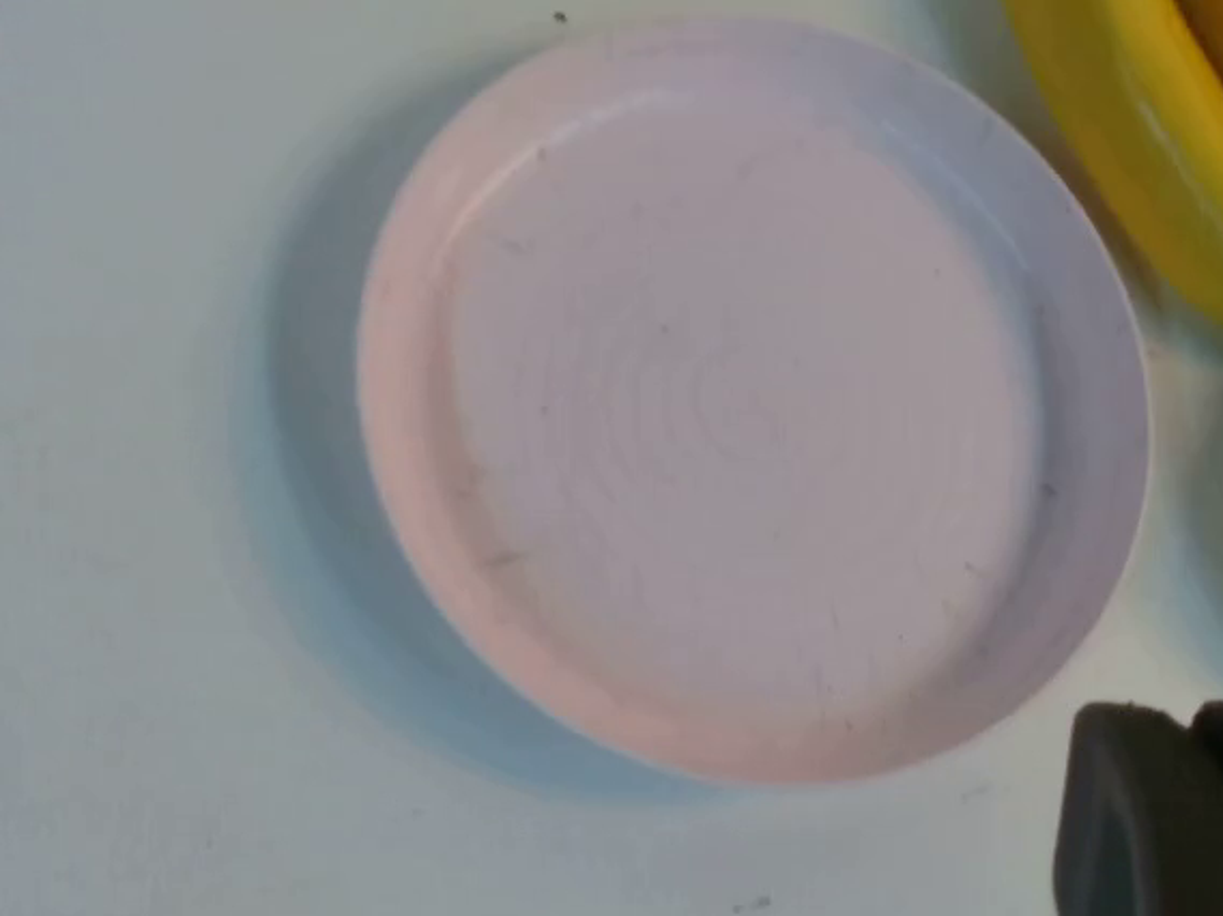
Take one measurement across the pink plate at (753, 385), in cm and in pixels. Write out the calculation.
Real span ≈ 18.7 cm
Edges: (362, 402), (1146, 402)
Span in the image = 1146 - 362 = 784 px
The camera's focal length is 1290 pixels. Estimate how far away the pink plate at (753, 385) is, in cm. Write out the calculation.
Depth = focal length * real span / span in the image = 1290 * 18.7 / 784 = 30.8 cm
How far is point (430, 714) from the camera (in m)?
0.28
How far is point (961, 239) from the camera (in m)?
0.33
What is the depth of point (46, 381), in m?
0.28
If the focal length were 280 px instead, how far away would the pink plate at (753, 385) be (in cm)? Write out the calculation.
Depth = focal length * real span / span in the image = 280 * 18.7 / 784 = 6.7 cm
